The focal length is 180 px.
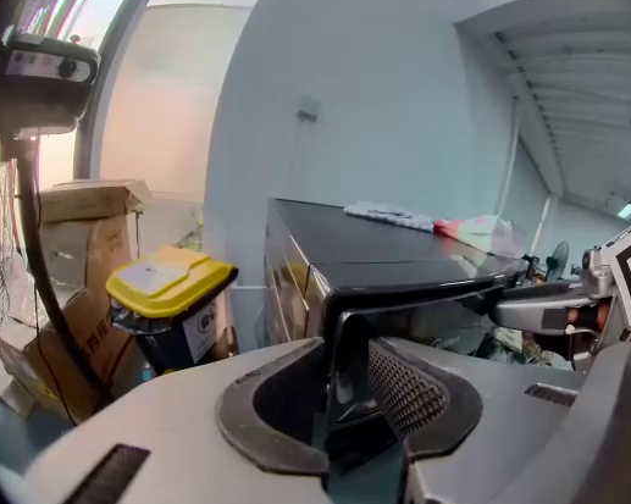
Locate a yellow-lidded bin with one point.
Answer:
(170, 282)

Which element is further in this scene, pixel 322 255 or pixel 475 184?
pixel 475 184

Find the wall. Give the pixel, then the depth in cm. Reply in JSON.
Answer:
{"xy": [376, 83], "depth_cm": 67.9}

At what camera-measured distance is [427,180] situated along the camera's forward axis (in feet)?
3.17

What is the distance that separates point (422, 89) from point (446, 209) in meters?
0.81

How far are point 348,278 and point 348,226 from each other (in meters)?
0.15

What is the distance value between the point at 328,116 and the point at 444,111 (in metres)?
0.81

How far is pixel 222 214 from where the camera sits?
74.9 cm

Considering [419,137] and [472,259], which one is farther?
[419,137]

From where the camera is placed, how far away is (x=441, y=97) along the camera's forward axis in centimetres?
76.8

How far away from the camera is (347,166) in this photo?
0.82 meters

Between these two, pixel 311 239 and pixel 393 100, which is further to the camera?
pixel 393 100

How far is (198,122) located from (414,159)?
1251 mm

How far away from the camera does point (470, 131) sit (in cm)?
91.4

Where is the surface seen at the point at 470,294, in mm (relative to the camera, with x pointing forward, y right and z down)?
(128, 136, 40)

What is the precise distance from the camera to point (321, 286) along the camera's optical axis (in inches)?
4.57

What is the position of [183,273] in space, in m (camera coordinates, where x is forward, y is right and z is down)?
(0.593, -0.463, 0.077)

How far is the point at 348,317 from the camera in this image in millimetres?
107

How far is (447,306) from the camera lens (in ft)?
0.40
